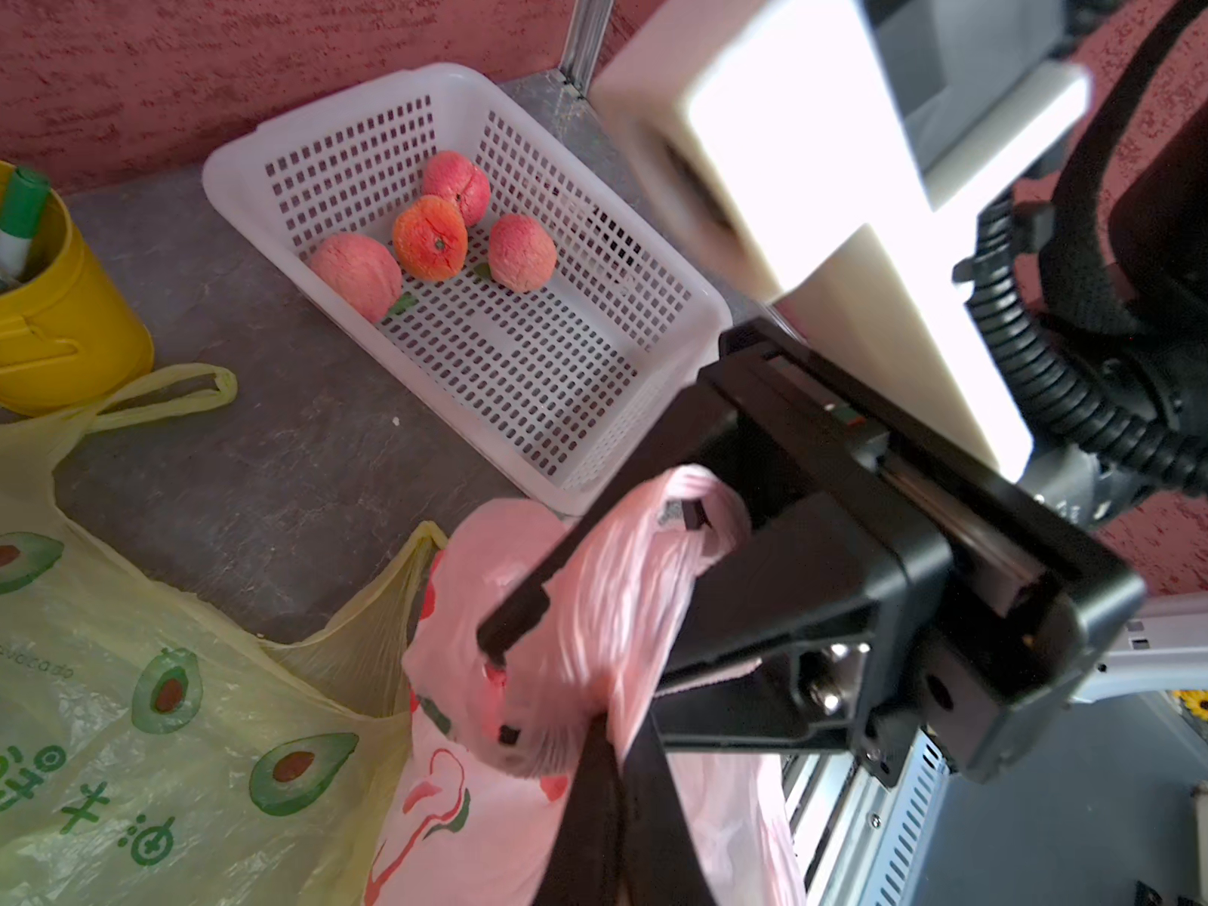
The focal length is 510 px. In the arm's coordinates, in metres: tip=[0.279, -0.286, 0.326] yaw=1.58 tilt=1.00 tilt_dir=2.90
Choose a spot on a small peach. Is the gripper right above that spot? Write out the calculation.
Small peach: at (427, 234)
Going straight down, the gripper lands at: (459, 735)
Offset right in the image: about -0.084 m
Offset up in the image: about 0.354 m
Image right, in the arm's axes = (cos(yaw), sin(yaw)) = (cos(1.58), sin(1.58)) = (-0.009, 1.000)
Image up, in the arm's axes = (-sin(yaw), cos(yaw)) = (-1.000, -0.009)
Move = offset right * image right + offset up * image up = -0.084 * (-0.009, 1.000) + 0.354 * (-1.000, -0.009) = (-0.353, -0.087) m
Goal = tip + move = (0.279, -0.286) + (-0.353, -0.087) = (-0.074, -0.373) m
Length of the move = sqrt((-0.353)^2 + (-0.087)^2) = 0.364 m
Lined up (within 0.02 m)? 0.364 >= 0.02, so no
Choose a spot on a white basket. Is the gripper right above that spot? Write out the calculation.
White basket: at (548, 372)
Going straight down, the gripper lands at: (459, 735)
Offset right in the image: about 0.041 m
Offset up in the image: about 0.292 m
Image right, in the arm's axes = (cos(yaw), sin(yaw)) = (cos(1.58), sin(1.58)) = (-0.009, 1.000)
Image up, in the arm's axes = (-sin(yaw), cos(yaw)) = (-1.000, -0.009)
Move = offset right * image right + offset up * image up = 0.041 * (-0.009, 1.000) + 0.292 * (-1.000, -0.009) = (-0.292, 0.038) m
Goal = tip + move = (0.279, -0.286) + (-0.292, 0.038) = (-0.013, -0.248) m
Length of the move = sqrt((-0.292)^2 + 0.038^2) = 0.294 m
Lined up (within 0.02 m)? 0.294 >= 0.02, so no
